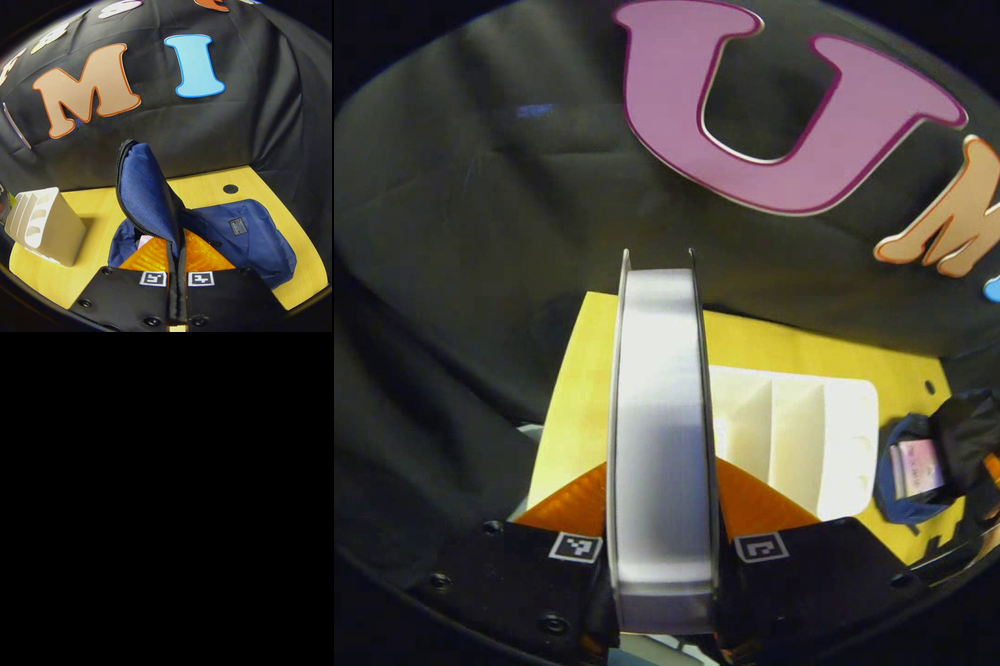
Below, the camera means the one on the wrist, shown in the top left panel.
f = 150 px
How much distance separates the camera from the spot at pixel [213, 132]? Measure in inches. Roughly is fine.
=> 19 inches
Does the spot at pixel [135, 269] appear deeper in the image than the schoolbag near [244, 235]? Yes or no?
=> no
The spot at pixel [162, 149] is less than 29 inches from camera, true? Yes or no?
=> yes
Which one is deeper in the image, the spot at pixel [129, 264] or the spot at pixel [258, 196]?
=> the spot at pixel [258, 196]
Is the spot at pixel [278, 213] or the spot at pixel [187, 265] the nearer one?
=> the spot at pixel [187, 265]
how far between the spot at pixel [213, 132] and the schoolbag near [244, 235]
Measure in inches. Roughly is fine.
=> 15 inches
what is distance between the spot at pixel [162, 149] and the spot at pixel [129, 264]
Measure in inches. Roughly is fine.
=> 19 inches
